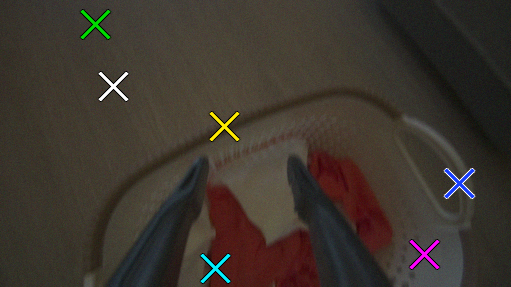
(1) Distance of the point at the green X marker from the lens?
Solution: About 34.2 centimeters.
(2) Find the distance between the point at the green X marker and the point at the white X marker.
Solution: About 13.6 centimeters.
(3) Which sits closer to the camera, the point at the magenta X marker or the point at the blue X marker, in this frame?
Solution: The point at the blue X marker.
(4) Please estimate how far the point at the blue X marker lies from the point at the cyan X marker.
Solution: About 25.1 centimeters.
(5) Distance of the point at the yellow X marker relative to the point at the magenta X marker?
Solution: About 23.6 centimeters.
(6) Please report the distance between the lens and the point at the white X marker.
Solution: About 32.1 centimeters.
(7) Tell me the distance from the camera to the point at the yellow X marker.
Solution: About 16.5 centimeters.
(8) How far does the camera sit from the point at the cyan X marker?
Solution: About 23.0 centimeters.
